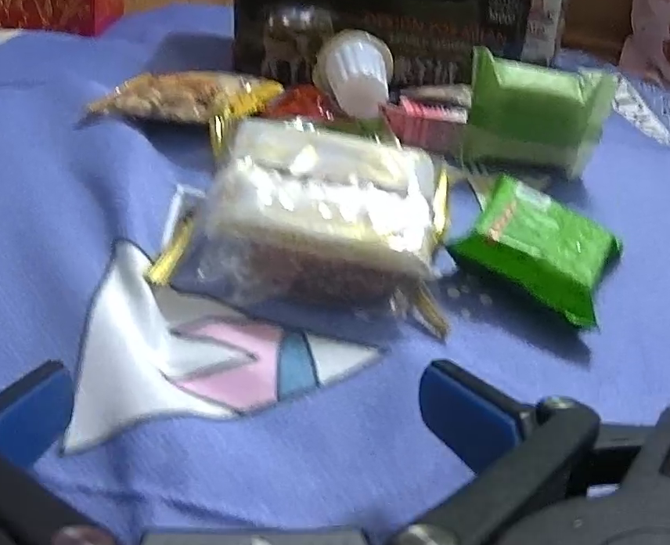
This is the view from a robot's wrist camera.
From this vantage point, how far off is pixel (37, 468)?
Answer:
around 140 mm
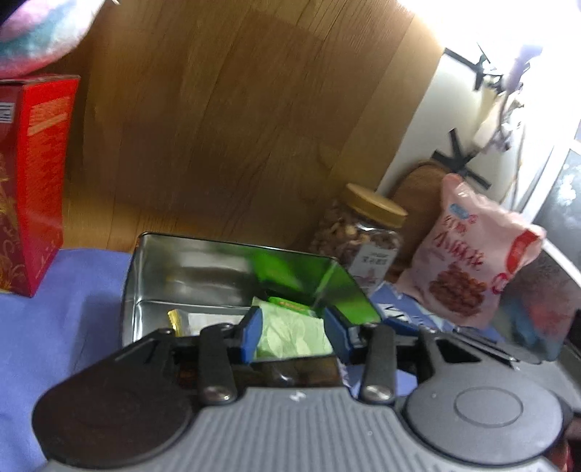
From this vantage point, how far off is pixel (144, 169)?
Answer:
around 264 mm
